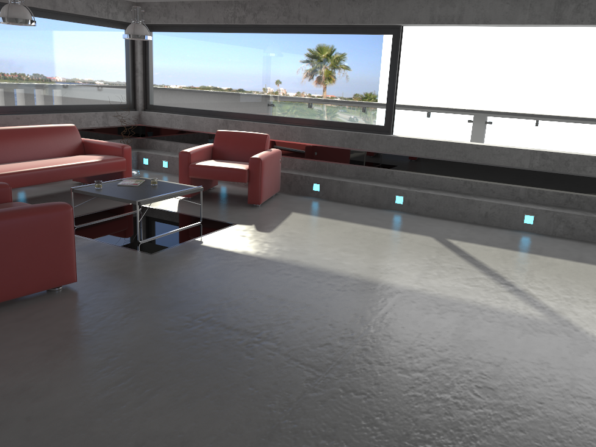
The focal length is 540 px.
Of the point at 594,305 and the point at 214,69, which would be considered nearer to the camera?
the point at 594,305

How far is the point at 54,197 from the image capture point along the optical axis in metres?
7.08

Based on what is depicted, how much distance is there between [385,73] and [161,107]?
4.17 m

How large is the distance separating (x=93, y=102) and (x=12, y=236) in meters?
5.85

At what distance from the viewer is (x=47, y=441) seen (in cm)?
248

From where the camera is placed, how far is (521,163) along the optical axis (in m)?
6.93

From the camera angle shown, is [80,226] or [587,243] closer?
[80,226]

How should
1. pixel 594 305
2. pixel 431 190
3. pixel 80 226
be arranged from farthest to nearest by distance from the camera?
1. pixel 431 190
2. pixel 80 226
3. pixel 594 305

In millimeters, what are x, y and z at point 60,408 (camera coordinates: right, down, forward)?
(-1196, 929, 2725)

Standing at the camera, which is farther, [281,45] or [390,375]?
[281,45]

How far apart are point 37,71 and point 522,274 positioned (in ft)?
23.6

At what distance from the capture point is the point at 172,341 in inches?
136

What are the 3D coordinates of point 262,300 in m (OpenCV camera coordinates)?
(-0.28, 0.59, 4.18)

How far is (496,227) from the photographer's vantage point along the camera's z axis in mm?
6819

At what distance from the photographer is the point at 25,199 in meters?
6.93

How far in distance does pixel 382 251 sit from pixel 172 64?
5.81 m

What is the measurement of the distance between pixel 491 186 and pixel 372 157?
5.58 ft

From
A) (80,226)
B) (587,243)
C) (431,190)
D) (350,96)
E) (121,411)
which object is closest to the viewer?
(121,411)

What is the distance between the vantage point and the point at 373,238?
603cm

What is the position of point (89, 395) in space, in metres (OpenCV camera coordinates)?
(-1.09, 0.90, 2.84)

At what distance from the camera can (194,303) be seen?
4047mm

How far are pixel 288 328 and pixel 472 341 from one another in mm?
1260

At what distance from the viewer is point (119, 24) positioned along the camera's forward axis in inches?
360
